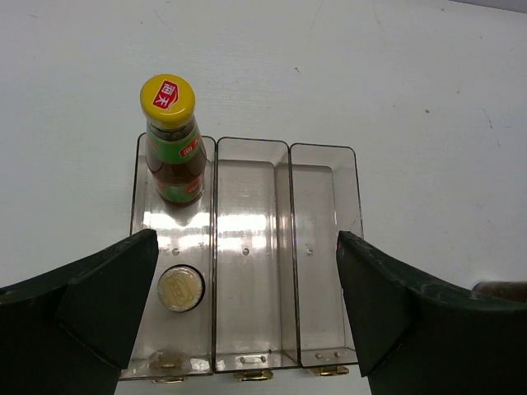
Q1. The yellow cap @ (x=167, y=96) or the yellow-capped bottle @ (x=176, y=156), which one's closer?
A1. yellow cap

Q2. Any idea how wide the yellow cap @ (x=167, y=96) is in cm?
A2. 3.2

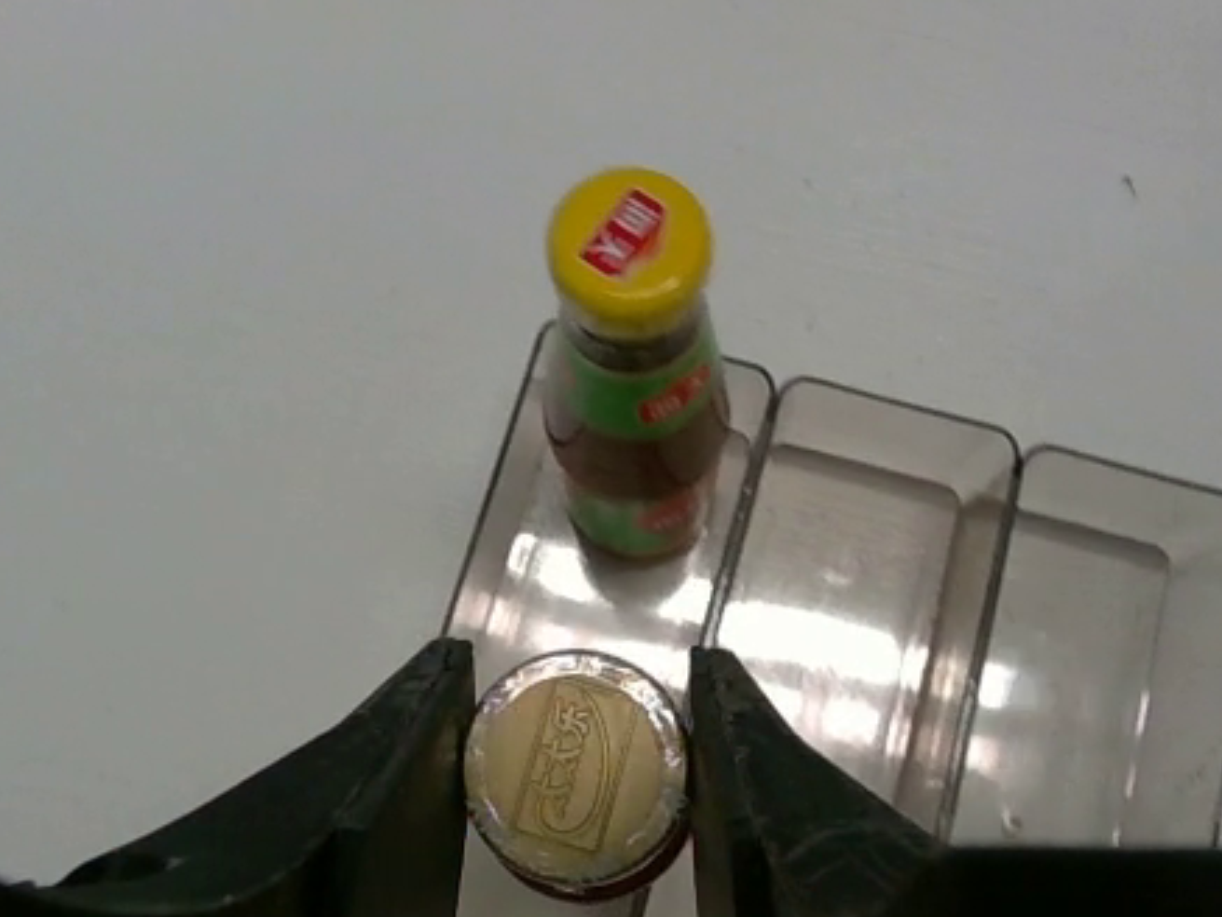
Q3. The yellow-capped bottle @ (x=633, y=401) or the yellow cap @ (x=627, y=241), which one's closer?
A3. yellow cap

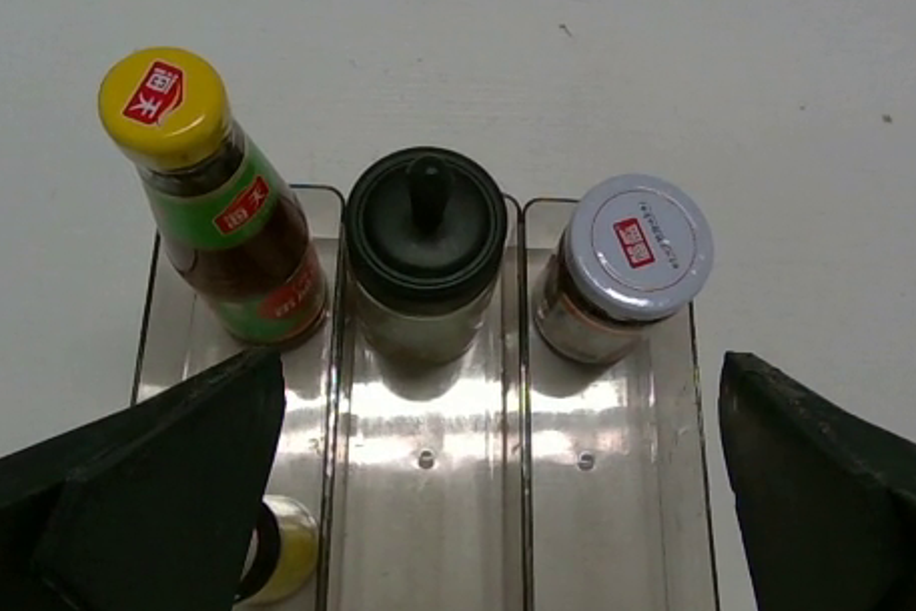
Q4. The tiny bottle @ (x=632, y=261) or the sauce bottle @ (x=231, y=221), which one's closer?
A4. sauce bottle

